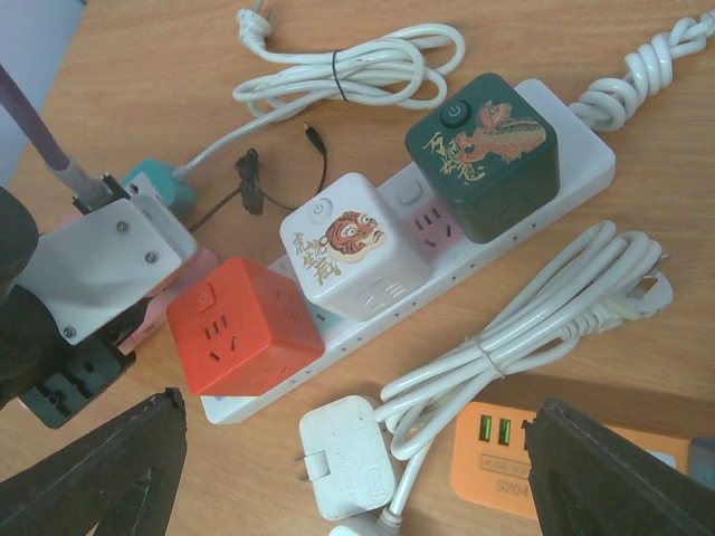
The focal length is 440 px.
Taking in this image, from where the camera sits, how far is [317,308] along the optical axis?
28.4 cm

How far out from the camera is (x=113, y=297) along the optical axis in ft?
0.671

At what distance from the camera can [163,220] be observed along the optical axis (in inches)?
8.37

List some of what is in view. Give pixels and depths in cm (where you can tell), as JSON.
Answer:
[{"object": "long white strip", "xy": [587, 150], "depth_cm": 23.9}, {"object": "cable coil", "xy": [358, 67]}, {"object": "white plug", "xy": [348, 460], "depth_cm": 26.1}]

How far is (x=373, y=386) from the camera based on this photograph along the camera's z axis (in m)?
0.284

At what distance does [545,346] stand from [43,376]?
261 mm

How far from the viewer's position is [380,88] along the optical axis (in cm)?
33.7

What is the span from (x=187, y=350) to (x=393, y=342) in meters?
0.126

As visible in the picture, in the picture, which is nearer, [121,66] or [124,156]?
[124,156]

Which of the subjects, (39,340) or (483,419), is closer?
(39,340)

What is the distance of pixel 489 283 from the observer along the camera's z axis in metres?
0.271

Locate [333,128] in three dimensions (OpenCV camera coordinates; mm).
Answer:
(-17, -111, 359)

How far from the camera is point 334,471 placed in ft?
0.865

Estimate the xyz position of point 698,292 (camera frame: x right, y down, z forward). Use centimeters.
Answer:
(17.8, 1.4, 22.4)

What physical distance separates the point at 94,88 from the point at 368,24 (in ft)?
1.233

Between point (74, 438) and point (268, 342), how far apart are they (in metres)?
0.289

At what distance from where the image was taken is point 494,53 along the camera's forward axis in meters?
0.315

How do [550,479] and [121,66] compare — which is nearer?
[550,479]
